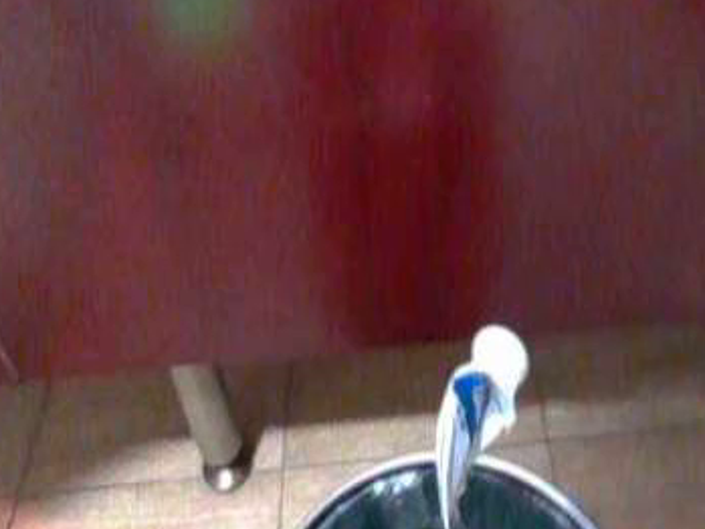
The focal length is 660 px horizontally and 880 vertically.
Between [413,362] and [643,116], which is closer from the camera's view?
[643,116]

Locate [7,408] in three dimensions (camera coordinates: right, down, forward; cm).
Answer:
(-43.3, 13.9, 85.5)

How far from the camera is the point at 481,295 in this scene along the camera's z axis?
534 millimetres

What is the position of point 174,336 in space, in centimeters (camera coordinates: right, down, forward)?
(-14.8, 4.6, 56.1)

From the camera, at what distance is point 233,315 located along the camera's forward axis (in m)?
0.547

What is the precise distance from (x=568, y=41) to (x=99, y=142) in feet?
1.023

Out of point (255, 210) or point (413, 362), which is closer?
point (255, 210)

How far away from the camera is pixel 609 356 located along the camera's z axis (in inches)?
31.12

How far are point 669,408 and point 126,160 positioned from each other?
0.618 metres

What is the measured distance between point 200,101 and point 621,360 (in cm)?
57.4

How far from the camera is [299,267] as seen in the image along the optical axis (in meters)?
0.519

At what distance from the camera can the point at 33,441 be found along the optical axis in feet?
2.680

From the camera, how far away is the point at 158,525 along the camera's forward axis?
0.727 m

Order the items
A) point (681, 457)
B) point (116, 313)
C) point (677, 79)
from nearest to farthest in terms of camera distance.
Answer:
point (677, 79) → point (116, 313) → point (681, 457)

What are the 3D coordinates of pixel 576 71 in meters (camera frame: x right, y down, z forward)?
(0.147, -0.094, 0.426)

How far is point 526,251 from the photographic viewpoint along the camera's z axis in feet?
1.664

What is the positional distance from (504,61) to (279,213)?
0.586ft

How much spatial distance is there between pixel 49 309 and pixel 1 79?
156 mm

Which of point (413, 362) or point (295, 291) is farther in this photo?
point (413, 362)

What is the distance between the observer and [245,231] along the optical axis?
0.499 metres

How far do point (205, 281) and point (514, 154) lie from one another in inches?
9.76

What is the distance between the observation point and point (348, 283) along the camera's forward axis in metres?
0.528

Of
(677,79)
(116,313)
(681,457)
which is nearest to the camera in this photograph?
(677,79)
